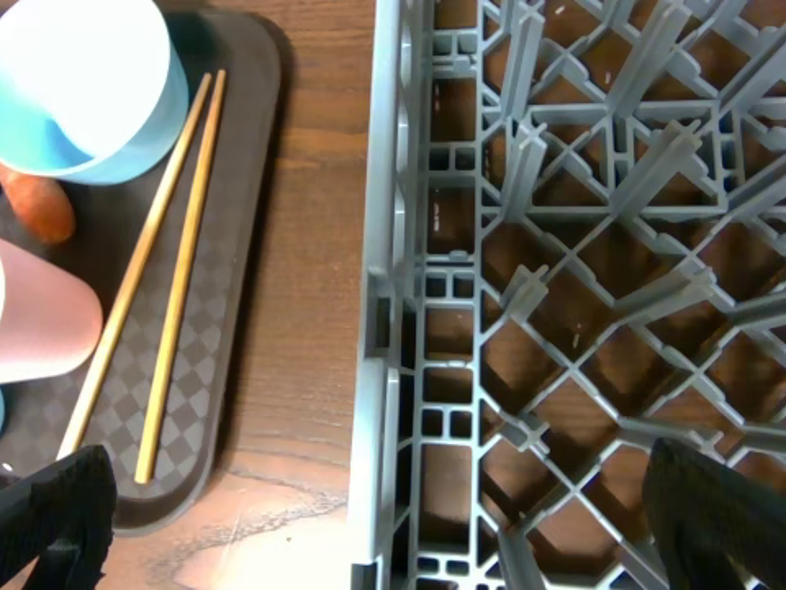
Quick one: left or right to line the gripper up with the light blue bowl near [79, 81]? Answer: Left.
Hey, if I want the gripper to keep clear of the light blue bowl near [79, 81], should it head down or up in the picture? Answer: Down.
